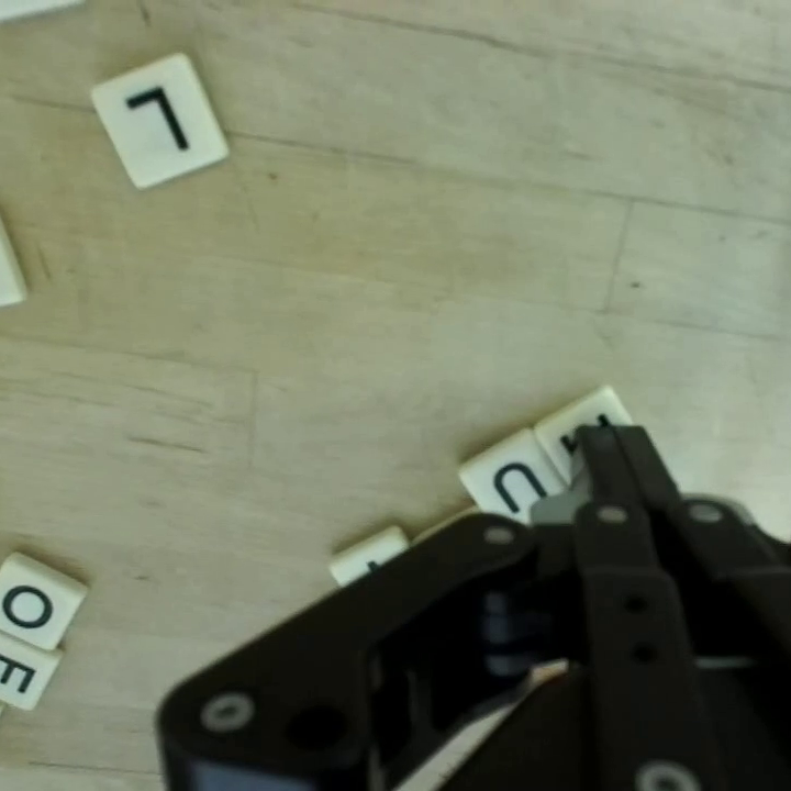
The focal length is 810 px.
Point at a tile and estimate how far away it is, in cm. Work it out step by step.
Pixel: (149, 102)
Edges: (112, 141), (209, 102)
Apparent size = sqrt((209 - 112)^2 + (141 - 102)^2) = 105 px
Physical size ≈ 1.9 cm
Depth = focal length * physical size / apparent size = 810 * 1.9 / 105 = 14.7 cm
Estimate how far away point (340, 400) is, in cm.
17.0
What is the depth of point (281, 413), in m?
0.171
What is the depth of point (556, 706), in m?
0.088
